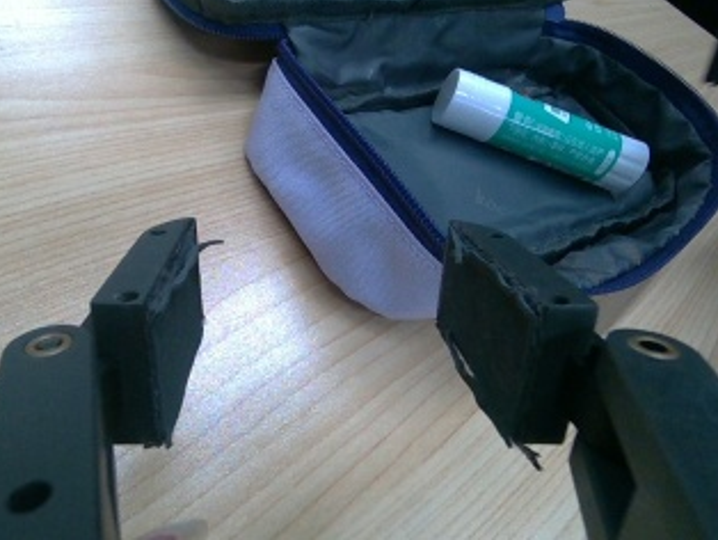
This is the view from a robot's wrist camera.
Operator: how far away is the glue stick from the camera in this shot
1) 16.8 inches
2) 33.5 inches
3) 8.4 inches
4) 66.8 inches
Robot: 3
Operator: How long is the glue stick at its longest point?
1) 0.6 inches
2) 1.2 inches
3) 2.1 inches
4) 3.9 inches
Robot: 4
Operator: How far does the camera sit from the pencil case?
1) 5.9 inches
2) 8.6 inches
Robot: 1
